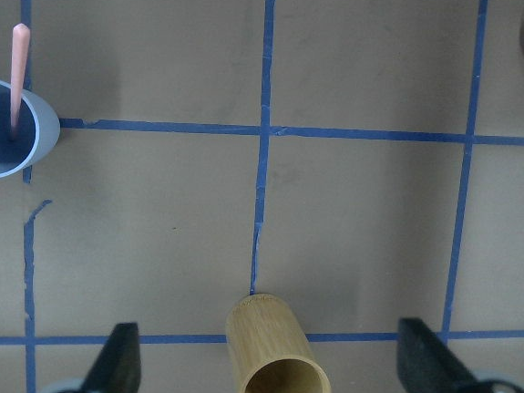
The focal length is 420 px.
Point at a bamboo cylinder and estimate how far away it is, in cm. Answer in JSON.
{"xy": [270, 351], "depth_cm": 36.4}
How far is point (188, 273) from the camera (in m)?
0.467
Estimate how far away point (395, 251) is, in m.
0.489
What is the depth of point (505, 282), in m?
0.509
